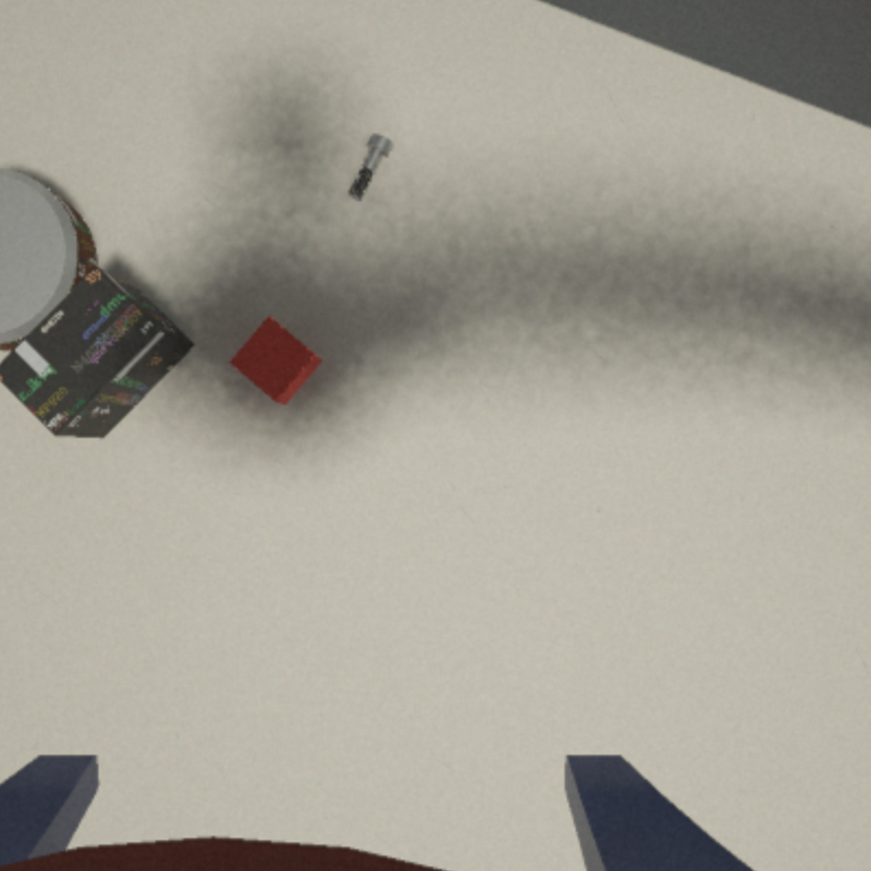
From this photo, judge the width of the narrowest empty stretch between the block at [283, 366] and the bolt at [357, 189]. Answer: 73mm
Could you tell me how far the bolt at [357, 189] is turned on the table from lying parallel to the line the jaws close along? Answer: 64°
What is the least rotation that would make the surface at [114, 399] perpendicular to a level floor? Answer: 0°
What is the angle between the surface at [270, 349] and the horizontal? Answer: 0°
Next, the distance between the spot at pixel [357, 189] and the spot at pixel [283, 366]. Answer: 98mm
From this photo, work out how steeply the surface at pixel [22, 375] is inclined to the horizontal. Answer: 0°
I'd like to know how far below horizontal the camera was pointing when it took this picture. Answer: 89°
